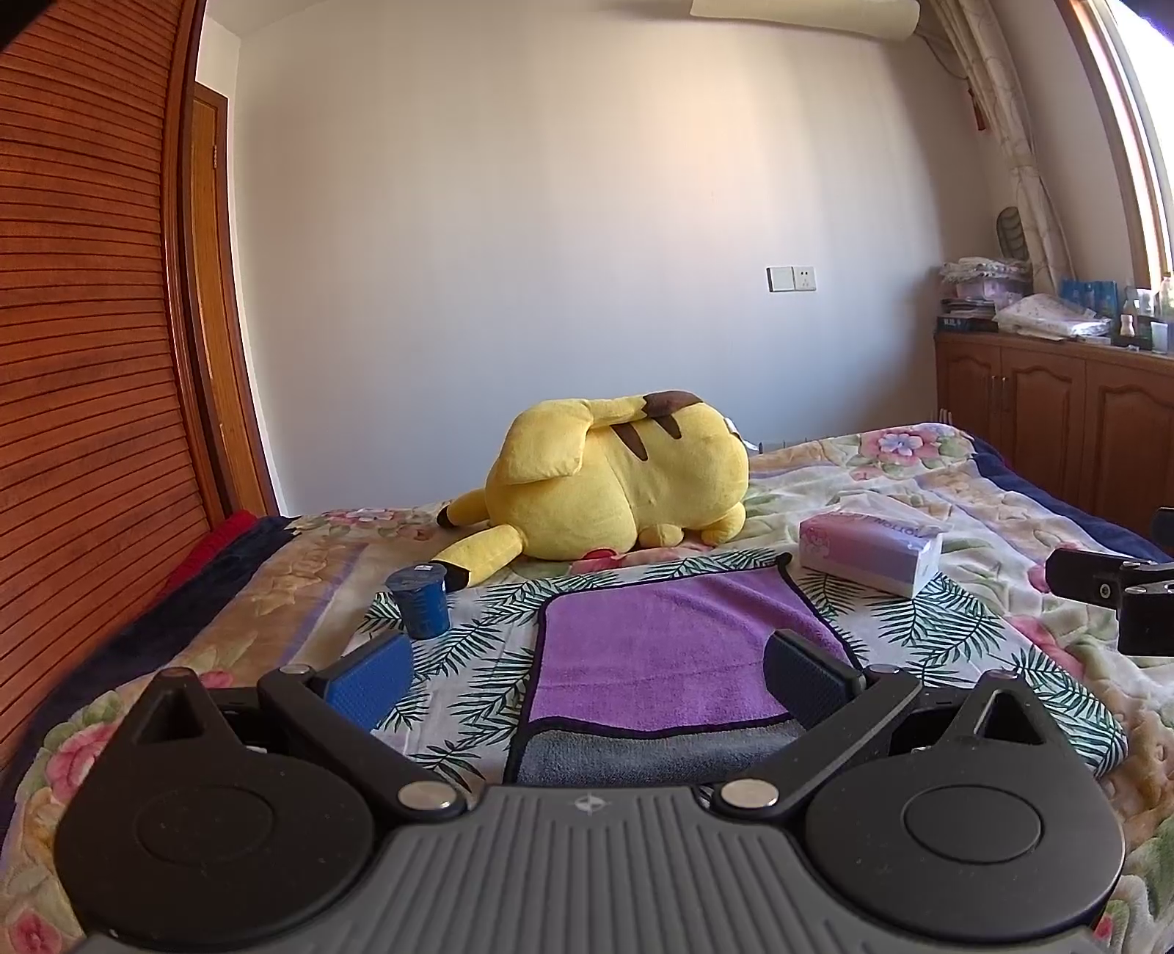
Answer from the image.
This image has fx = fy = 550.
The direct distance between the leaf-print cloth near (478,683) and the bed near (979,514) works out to 757 mm.
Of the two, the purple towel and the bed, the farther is the bed.
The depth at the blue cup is 546 mm.
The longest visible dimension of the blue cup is 81 mm.
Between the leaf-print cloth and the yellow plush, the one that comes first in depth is the leaf-print cloth.
